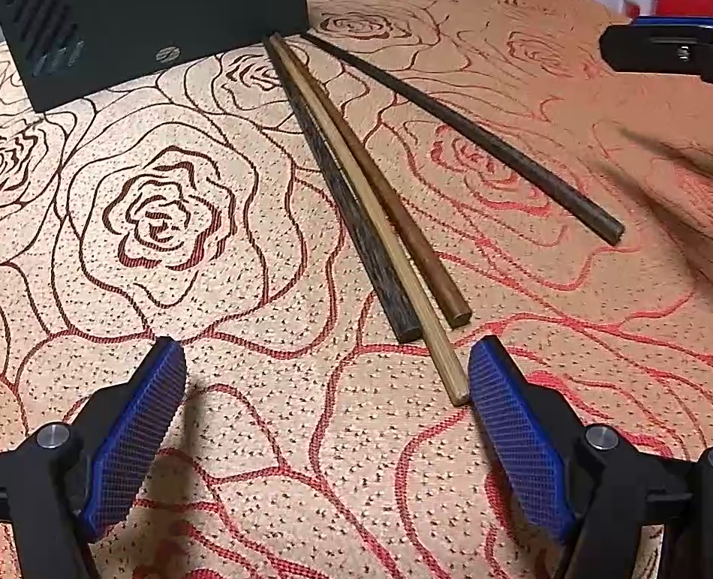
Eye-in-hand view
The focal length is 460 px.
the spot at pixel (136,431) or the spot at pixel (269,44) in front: The spot at pixel (136,431)
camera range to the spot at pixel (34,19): 19.6cm
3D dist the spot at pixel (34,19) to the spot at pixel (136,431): 26.9cm
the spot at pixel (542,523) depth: 7.2cm
